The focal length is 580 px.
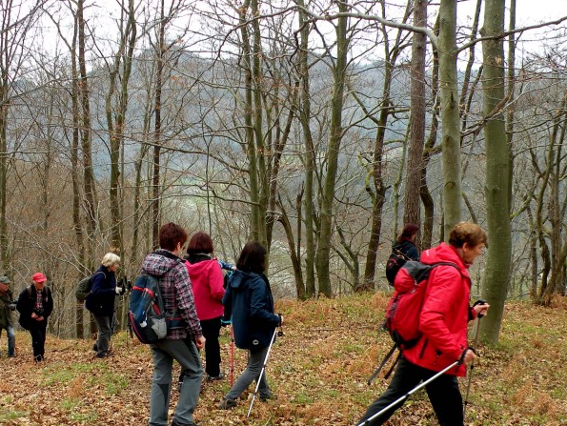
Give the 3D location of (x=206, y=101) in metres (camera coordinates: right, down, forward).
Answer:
(-1.84, -2.61, 13.71)

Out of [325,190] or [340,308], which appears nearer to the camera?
[340,308]

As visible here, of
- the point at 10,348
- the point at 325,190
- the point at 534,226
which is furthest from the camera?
the point at 534,226

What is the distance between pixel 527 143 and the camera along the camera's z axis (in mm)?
15560

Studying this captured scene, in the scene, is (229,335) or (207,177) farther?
(207,177)

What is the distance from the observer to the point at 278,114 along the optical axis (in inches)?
696

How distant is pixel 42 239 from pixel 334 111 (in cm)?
1195

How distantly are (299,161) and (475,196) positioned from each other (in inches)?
653

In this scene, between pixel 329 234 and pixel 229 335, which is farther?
pixel 329 234

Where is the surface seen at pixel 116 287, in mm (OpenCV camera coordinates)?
(-3114, 1382, 10457)

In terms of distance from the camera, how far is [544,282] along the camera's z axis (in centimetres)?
1562

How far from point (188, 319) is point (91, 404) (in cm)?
260

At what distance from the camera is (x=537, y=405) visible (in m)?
6.91

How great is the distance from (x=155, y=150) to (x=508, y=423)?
44.5 ft

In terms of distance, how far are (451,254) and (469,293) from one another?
0.36 m

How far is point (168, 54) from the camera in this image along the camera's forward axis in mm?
15515

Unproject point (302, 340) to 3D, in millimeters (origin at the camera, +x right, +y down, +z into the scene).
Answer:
(362, 2477, 11112)

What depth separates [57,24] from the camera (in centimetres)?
1821

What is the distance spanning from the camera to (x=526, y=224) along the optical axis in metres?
28.9

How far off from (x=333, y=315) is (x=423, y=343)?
7.85 meters

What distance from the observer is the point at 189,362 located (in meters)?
5.84

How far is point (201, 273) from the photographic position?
731 centimetres

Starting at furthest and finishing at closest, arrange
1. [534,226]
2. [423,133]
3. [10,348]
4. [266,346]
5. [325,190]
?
[534,226] > [325,190] > [423,133] > [10,348] > [266,346]
